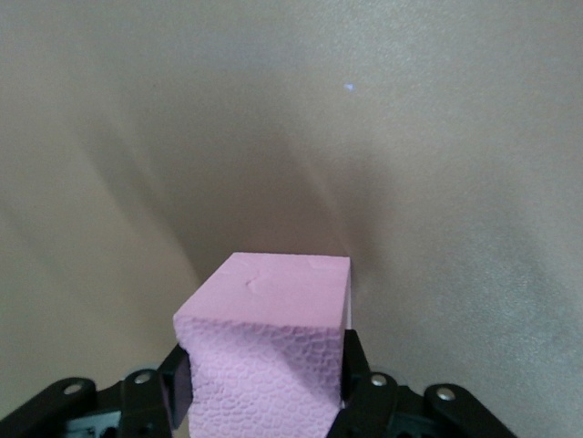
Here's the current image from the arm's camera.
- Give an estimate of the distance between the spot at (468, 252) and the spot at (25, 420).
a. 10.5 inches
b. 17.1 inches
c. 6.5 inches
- c. 6.5 inches
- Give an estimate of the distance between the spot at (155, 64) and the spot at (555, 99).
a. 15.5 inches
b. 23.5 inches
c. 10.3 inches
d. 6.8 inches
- d. 6.8 inches
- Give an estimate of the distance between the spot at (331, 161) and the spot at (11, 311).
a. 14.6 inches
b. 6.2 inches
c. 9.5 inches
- c. 9.5 inches
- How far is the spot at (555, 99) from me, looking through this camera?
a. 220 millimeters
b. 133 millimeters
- b. 133 millimeters
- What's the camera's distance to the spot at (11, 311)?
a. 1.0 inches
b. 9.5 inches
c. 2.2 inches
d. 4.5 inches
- b. 9.5 inches
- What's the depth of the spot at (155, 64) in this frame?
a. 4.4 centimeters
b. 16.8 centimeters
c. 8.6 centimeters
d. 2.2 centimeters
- b. 16.8 centimeters
